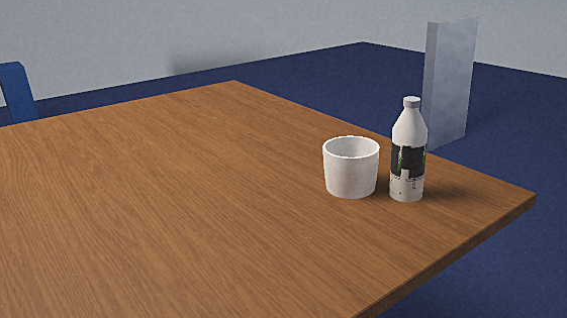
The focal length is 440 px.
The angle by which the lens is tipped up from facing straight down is 65°.
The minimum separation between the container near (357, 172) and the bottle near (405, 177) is 2.4 centimetres.
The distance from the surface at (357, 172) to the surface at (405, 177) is 9.1 centimetres.
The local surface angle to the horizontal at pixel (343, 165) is 88°.
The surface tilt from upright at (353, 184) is 5°.
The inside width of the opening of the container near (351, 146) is 10.2 centimetres.
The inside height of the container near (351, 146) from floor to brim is 8.6 centimetres.
